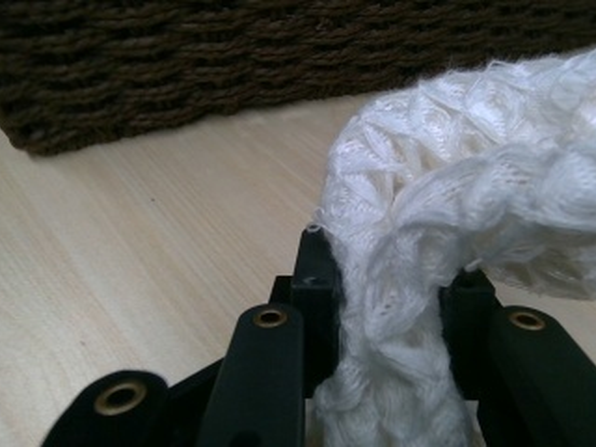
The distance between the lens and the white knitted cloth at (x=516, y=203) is 6.2 centimetres.
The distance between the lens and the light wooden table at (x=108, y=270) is 16.1 centimetres.
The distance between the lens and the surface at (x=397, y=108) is 8.3 centimetres.
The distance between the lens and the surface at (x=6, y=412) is 13.5 centimetres.
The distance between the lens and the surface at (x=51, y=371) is 14.2 centimetres.
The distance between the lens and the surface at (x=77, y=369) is 14.2 centimetres.
